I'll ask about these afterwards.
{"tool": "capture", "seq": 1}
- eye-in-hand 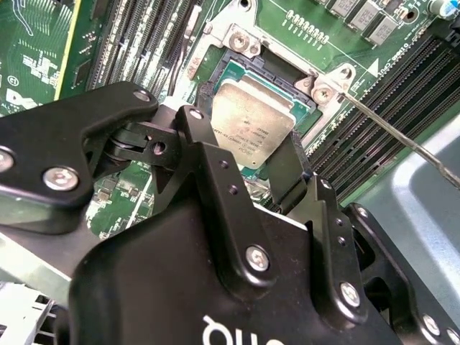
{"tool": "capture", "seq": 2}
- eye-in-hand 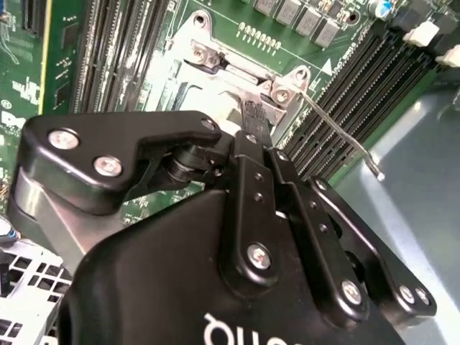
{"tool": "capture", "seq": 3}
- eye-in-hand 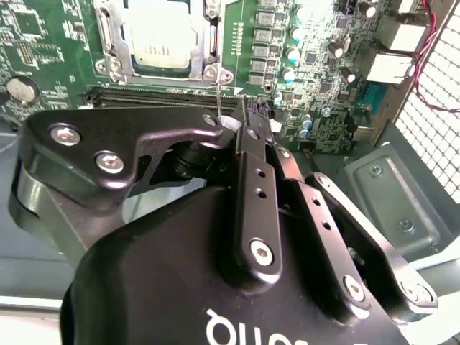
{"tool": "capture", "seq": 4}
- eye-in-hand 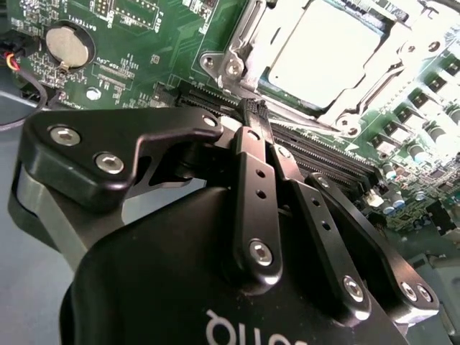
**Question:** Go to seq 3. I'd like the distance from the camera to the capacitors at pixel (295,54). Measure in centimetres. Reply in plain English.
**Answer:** The distance between the camera and the capacitors at pixel (295,54) comes out to 19.3 centimeters.

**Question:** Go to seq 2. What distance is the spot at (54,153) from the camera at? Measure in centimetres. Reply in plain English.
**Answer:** The photo places the spot at (54,153) at a depth of 6.6 centimeters.

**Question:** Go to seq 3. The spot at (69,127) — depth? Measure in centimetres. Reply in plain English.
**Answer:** Relative to the camera, the spot at (69,127) sits at a depth of 7.6 centimeters.

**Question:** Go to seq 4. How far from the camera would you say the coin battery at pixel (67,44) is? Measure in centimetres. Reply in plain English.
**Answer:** From where the picture was taken, the coin battery at pixel (67,44) is about 13.7 centimeters away.

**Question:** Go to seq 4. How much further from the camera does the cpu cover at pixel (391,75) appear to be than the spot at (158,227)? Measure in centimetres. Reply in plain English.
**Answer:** Taking the spot at (158,227) as the reference, the cpu cover at pixel (391,75) is farther away by 7.0 centimeters.

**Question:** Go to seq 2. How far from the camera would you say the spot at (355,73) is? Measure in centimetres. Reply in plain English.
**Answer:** In camera coordinates, the spot at (355,73) has a depth of 14.1 centimeters.

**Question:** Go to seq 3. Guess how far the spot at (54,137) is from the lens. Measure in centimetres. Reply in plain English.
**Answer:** The spot at (54,137) has a depth from the camera of 7.0 centimeters.

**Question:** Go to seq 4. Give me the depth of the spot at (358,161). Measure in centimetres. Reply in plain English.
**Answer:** The spot at (358,161) appears at a camera distance of 18.6 centimeters.

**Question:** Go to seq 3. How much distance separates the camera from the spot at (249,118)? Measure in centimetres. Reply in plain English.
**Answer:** The distance between the lens and the spot at (249,118) is 14.6 centimeters.

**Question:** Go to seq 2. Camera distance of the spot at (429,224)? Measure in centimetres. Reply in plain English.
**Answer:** Seen from the camera, the spot at (429,224) lies at a depth of 12.5 centimeters.

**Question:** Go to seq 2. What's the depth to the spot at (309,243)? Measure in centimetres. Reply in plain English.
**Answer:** By my estimate, the spot at (309,243) is 8.5 centimeters from the camera.

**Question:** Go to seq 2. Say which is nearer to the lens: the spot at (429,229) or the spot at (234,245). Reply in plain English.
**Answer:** Checking the spot at (429,229) against the spot at (234,245), the one with less depth is the spot at (234,245).

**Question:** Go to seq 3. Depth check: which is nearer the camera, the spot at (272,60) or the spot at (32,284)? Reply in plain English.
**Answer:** When the spot at (272,60) and the spot at (32,284) are compared by distance to the camera, the closer is the spot at (32,284).

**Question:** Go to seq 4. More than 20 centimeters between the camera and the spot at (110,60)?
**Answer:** Nope

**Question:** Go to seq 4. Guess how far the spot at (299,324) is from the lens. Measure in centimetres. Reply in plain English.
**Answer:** The camera depth at the spot at (299,324) is 6.8 centimeters.

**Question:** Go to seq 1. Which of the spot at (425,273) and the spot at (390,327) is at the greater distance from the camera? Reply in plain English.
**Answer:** Between the spot at (425,273) and the spot at (390,327), the one lying at greater depth is the spot at (425,273).

